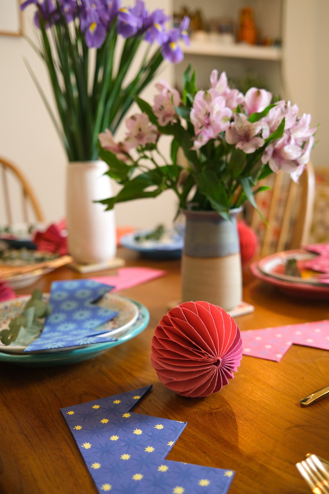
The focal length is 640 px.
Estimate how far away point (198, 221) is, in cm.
113.1
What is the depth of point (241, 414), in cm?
88.6
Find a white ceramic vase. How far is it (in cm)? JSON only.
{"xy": [90, 213], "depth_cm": 148.6}
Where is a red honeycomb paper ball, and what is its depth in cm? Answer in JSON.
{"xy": [196, 349], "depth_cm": 90.4}
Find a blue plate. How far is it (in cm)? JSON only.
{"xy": [155, 245], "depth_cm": 163.3}
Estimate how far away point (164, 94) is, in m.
1.057
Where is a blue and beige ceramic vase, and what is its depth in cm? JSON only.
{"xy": [212, 260], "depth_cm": 112.8}
